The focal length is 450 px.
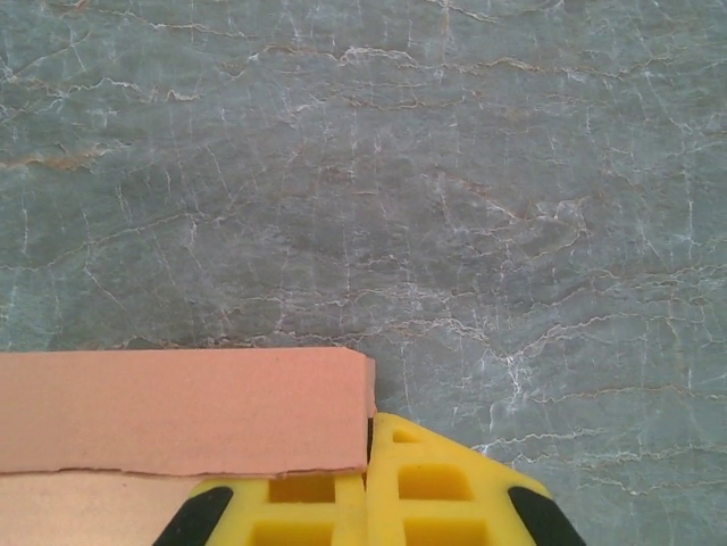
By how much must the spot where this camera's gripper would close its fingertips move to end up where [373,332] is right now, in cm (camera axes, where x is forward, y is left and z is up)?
(12.4, -0.2, 0.4)

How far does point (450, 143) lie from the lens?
0.775 ft

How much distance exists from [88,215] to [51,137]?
1.81 inches

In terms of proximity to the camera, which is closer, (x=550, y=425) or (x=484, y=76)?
(x=550, y=425)

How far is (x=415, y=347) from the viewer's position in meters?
0.217

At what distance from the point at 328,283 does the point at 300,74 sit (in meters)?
0.114

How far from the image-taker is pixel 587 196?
237 millimetres

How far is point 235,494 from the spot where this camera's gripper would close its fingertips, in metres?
0.037

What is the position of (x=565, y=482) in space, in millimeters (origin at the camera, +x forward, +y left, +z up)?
(212, -95, -103)

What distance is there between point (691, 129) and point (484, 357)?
17.7 centimetres

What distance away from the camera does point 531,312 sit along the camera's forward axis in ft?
0.736

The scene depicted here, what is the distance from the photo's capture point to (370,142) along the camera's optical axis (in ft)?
0.765

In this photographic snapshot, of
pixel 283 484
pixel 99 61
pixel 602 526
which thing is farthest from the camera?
pixel 99 61

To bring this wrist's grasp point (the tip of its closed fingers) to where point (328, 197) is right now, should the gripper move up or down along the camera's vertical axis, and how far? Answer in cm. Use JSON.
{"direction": "up", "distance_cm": 7.2}

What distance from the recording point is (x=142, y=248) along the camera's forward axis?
21.6 centimetres

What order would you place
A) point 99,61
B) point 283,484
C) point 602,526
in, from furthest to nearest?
1. point 99,61
2. point 602,526
3. point 283,484

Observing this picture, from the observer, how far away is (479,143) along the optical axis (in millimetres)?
237

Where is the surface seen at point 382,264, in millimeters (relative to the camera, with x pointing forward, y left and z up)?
(223, -7, 2)

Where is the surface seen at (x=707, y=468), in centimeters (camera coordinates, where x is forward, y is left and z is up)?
(21.7, -16.7, -9.8)

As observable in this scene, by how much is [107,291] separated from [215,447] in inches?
6.78

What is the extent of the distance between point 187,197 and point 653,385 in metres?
0.253

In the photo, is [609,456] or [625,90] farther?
[625,90]

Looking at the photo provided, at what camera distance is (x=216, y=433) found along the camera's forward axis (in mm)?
74

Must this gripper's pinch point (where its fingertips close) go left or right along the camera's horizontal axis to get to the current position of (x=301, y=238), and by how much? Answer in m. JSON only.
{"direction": "left", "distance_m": 0.034}

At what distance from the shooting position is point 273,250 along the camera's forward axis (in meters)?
0.220

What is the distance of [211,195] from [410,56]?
13.1 cm
